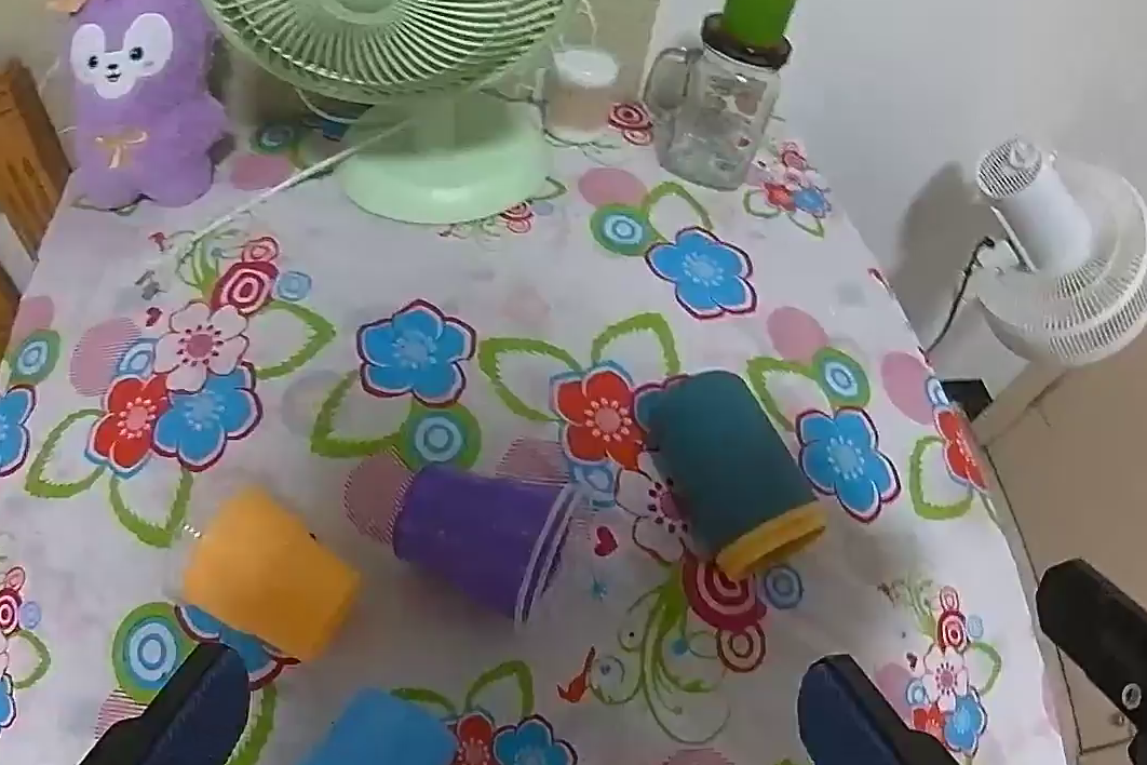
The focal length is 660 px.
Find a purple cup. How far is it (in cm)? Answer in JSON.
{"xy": [481, 531], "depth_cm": 29.4}
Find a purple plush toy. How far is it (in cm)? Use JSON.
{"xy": [140, 84], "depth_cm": 37.2}
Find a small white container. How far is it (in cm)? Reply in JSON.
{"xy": [583, 90], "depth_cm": 47.9}
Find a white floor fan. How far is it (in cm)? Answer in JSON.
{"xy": [1063, 255], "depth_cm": 55.1}
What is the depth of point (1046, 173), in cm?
49.4
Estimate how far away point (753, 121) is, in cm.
44.9
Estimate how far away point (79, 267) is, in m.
0.428
